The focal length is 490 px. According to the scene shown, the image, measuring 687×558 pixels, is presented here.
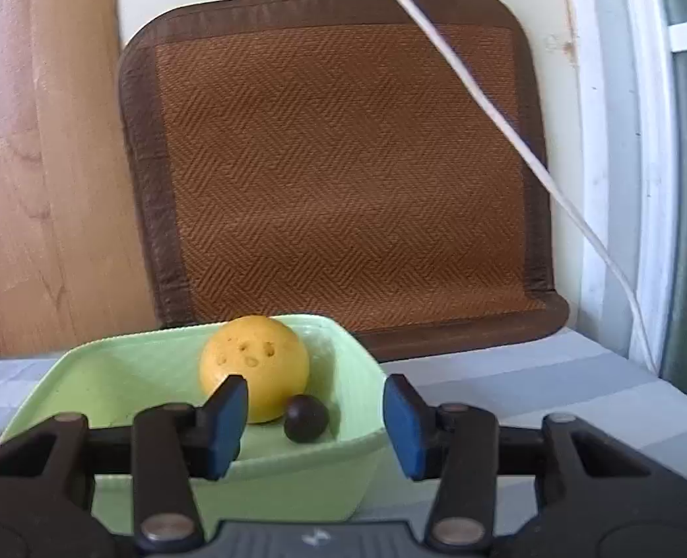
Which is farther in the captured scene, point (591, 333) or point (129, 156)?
point (591, 333)

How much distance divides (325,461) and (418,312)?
29.9 centimetres

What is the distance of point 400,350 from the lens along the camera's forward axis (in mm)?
397

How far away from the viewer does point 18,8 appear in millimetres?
343

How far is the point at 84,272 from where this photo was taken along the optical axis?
0.419 metres

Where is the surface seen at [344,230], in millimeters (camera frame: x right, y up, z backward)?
(1, 42, -427)

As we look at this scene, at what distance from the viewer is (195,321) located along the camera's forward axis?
0.439m

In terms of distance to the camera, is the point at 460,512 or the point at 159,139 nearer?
the point at 460,512

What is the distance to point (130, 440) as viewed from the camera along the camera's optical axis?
3.34 inches

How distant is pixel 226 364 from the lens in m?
0.259

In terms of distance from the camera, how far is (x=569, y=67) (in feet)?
1.441

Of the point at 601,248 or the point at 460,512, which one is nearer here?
the point at 460,512

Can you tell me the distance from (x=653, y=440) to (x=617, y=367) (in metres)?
0.098

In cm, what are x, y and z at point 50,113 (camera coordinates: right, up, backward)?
(-26.8, 15.2, -37.7)

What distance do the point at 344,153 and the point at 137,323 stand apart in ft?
0.816

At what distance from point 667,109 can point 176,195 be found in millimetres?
429

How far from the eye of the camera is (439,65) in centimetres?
40.2

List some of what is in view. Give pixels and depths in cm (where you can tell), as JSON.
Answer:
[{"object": "large yellow dimpled citrus fruit", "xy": [254, 366]}, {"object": "pale green rectangular plastic basket", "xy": [258, 472], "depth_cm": 15.8}]
